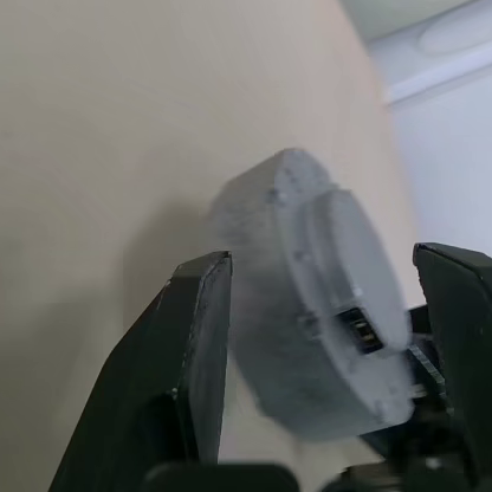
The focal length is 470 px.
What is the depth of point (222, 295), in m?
0.10
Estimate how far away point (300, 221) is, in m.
0.14
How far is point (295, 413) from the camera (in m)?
0.13
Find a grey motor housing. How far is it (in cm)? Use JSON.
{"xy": [319, 335], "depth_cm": 11.6}
